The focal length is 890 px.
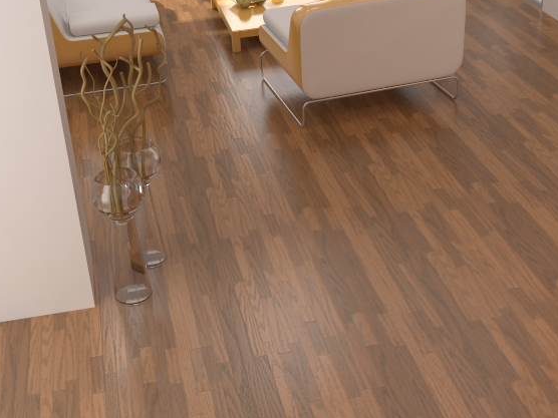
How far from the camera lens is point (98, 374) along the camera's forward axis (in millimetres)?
3135

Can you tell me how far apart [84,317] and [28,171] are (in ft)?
2.10

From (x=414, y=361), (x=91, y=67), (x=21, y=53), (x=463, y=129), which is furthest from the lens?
(x=91, y=67)

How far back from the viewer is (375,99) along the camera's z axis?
5031 mm

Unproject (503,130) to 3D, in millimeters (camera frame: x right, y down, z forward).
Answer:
(1148, -403, 4624)

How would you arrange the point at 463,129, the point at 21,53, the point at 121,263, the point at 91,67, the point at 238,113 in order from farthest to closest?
the point at 91,67, the point at 238,113, the point at 463,129, the point at 121,263, the point at 21,53

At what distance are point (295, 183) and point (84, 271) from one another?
4.08 ft

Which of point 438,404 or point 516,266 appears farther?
point 516,266

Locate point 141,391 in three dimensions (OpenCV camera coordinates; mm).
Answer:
(-474, 626, 3053)

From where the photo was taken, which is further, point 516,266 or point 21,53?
point 516,266

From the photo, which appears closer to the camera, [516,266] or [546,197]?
[516,266]

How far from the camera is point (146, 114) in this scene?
5.01 metres

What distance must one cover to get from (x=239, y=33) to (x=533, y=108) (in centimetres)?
194

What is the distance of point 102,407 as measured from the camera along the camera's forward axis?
2.99 m

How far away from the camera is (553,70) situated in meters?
5.26

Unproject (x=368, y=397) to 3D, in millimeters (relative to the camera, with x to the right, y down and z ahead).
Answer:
(295, 624, 2989)

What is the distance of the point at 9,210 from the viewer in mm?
3185

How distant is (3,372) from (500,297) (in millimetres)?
1858

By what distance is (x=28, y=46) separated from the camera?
9.52ft

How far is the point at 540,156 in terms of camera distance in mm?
4366

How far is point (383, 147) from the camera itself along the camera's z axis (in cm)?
452

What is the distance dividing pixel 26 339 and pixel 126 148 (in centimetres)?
85

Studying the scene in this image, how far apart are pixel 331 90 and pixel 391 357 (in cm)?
189
